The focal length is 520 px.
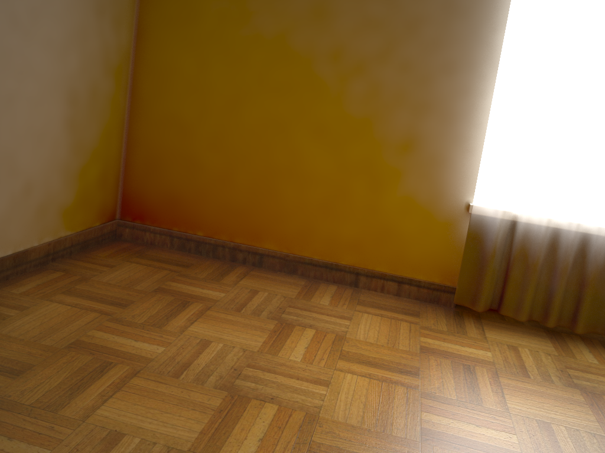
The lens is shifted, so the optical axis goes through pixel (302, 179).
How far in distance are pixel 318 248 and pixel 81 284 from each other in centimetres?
103

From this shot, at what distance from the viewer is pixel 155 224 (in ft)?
8.58

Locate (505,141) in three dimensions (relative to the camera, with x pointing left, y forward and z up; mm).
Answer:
(-830, 2134, 155)

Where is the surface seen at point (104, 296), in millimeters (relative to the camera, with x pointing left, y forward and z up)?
(736, 1937, -434)

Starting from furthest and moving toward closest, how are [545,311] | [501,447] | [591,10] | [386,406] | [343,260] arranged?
[343,260] → [545,311] → [591,10] → [386,406] → [501,447]

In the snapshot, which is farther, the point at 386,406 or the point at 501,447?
the point at 386,406

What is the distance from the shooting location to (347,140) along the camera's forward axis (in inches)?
92.8

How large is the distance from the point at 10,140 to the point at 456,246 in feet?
6.02

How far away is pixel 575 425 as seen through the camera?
1.51 m

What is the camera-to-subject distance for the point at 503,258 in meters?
2.22

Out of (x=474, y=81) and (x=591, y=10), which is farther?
(x=474, y=81)

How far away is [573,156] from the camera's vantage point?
2.10 metres

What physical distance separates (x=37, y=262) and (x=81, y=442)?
3.76 ft

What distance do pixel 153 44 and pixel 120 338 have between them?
145 centimetres

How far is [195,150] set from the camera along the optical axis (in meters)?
2.52

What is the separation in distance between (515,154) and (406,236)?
0.58 m

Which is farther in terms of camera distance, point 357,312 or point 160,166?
point 160,166

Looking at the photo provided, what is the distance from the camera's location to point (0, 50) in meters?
1.76

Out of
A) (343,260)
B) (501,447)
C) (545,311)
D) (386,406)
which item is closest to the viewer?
(501,447)

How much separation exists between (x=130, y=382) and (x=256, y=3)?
5.53ft

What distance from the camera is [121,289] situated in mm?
2020

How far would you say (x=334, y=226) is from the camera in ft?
7.92

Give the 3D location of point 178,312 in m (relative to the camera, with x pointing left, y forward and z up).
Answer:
(0.45, 1.89, -0.48)
